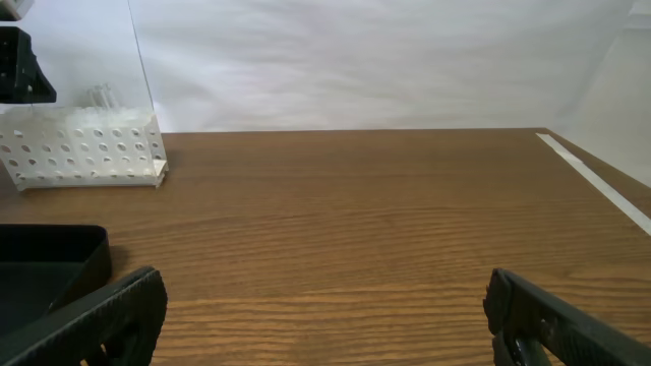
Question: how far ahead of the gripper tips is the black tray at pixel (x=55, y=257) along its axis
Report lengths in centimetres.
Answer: 17.5

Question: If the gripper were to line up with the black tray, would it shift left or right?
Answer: left

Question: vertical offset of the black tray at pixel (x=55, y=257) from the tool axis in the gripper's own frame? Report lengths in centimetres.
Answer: 14.2 down

